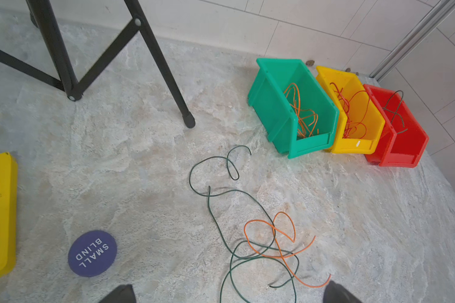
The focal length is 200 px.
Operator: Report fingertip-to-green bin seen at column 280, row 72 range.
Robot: 42.4 centimeters
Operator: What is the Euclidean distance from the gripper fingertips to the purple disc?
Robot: 21.0 centimeters
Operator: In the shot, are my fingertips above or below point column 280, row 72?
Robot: below
